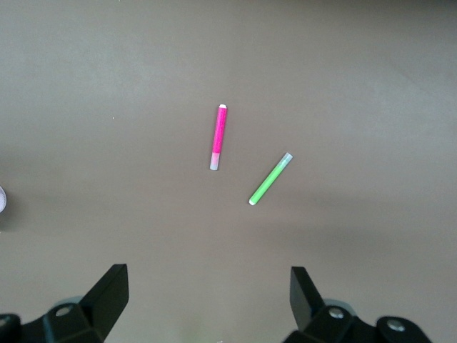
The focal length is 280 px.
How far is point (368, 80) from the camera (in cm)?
54.6
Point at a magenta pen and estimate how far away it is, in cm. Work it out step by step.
Position in the image: (218, 138)
Opposite edges: (213, 170), (223, 104)
Apparent size = √((223 - 213)² + (170 - 104)²) = 67 px
Physical size ≈ 13.4 cm
Depth = focal length · physical size / apparent size = 280 · 13.4 / 67 = 56.0 cm
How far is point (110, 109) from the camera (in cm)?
55.6
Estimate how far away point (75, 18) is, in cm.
52.4
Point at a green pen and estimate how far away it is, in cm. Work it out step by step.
Position in the image: (271, 179)
Opposite edges: (250, 204), (290, 154)
Apparent size = √((290 - 250)² + (204 - 154)²) = 64 px
Physical size ≈ 13.3 cm
Depth = focal length · physical size / apparent size = 280 · 13.3 / 64 = 58.2 cm
